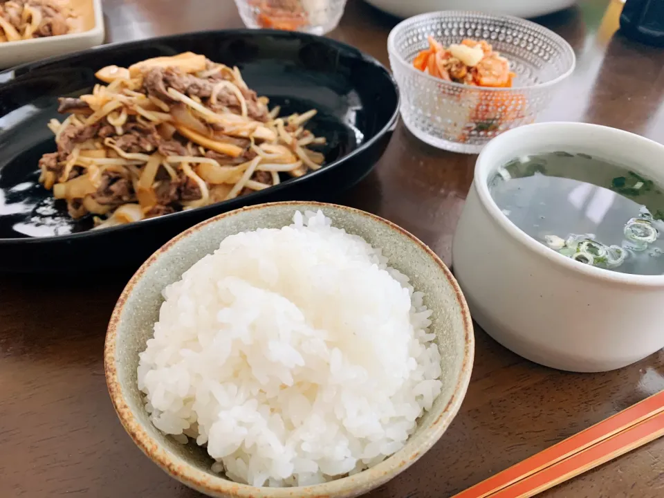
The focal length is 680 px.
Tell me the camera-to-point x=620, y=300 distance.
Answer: Estimated at 9.1 inches.
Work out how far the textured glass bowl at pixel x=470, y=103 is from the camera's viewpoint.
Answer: It's about 13.4 inches away.
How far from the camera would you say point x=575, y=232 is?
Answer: Looks like 10.4 inches.
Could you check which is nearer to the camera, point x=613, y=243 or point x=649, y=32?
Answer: Should be point x=613, y=243.
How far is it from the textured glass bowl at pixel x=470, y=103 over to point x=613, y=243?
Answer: roughly 4.5 inches
